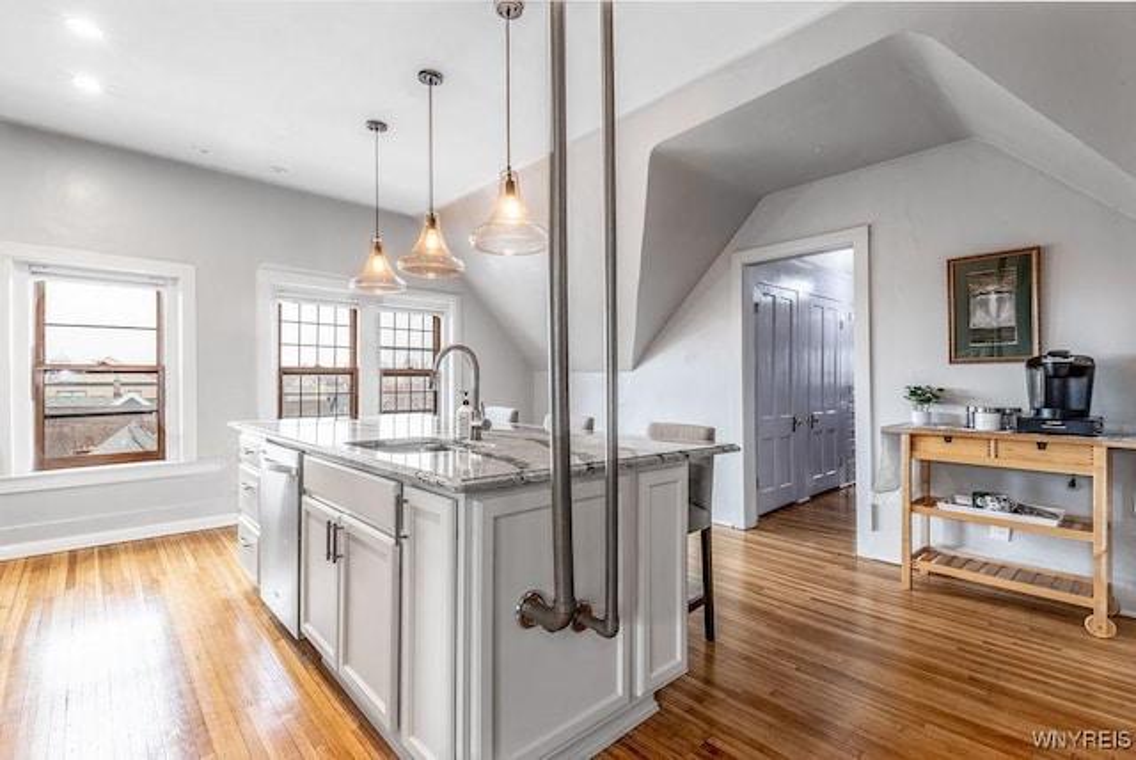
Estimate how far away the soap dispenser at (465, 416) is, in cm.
238.0
